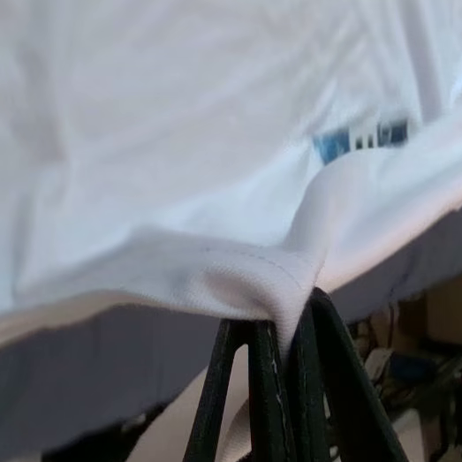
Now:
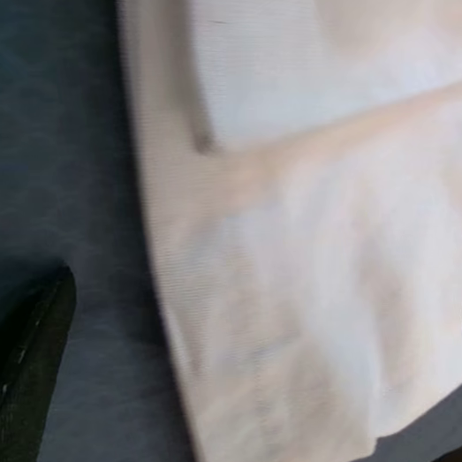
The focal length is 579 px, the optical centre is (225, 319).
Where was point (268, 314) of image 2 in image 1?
out of view
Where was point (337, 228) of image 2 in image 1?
out of view
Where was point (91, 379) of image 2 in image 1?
out of view
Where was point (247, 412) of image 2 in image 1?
out of view
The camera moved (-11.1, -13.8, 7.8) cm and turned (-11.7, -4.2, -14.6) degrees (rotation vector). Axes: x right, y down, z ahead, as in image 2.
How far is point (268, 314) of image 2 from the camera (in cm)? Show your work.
Same point in image 1: out of view, so can't triangulate
Depth by eye ≈ 13.8 cm
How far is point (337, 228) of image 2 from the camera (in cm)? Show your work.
Same point in image 1: out of view, so can't triangulate
Depth by eye ≈ 14.1 cm
